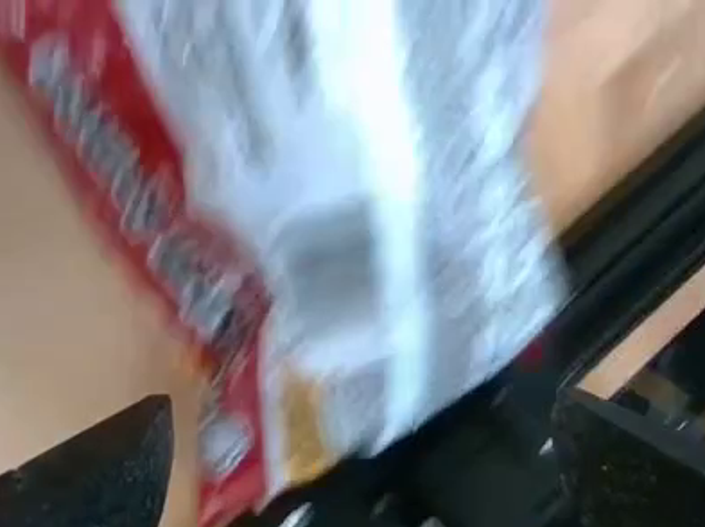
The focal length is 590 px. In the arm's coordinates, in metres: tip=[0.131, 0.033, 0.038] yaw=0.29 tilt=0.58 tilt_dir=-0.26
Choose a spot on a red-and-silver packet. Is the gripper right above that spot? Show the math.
Red-and-silver packet: at (330, 215)
Spot straight below the gripper: (304, 344)
Offset right in the picture ≈ 0.008 m
Offset up in the picture ≈ 0.028 m
Picture right, in the arm's axes = (cos(yaw), sin(yaw)) = (cos(0.29), sin(0.29)) = (0.958, 0.286)
Picture up, in the arm's axes = (-sin(yaw), cos(yaw)) = (-0.286, 0.958)
Move = offset right × picture right + offset up × picture up = 0.008 × (0.958, 0.286) + 0.028 × (-0.286, 0.958) = (0.000, 0.029) m
New position = tip + move = (0.131, 0.033) + (0.000, 0.029) = (0.131, 0.062) m
Distance to move = √(0.000² + 0.029²) = 0.029 m
Lined up (within 0.02 m)? 0.029 ≥ 0.02, so no
